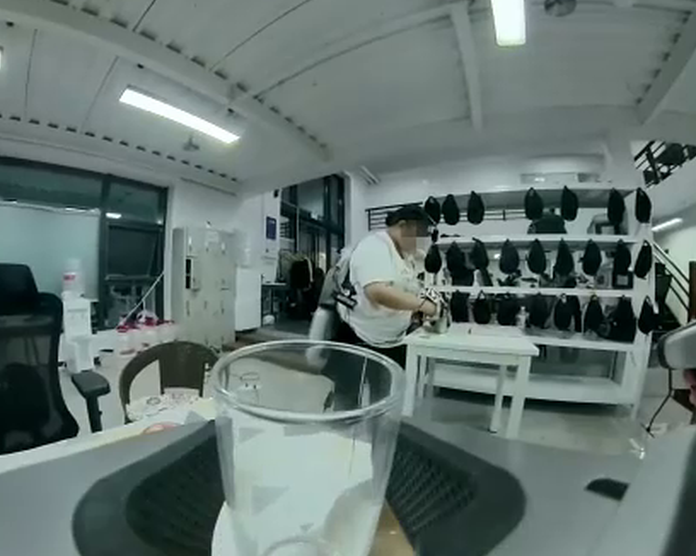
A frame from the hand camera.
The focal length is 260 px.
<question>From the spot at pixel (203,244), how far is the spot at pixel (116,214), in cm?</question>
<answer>137.6cm.</answer>
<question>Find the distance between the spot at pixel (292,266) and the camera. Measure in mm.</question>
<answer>5745mm.</answer>
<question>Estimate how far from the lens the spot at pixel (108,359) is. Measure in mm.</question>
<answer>2160mm.</answer>
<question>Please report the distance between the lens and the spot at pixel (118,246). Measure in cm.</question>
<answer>272.7cm.</answer>
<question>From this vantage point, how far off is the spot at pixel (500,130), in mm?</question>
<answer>2586mm.</answer>
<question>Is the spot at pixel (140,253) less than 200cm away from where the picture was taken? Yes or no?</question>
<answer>No.</answer>
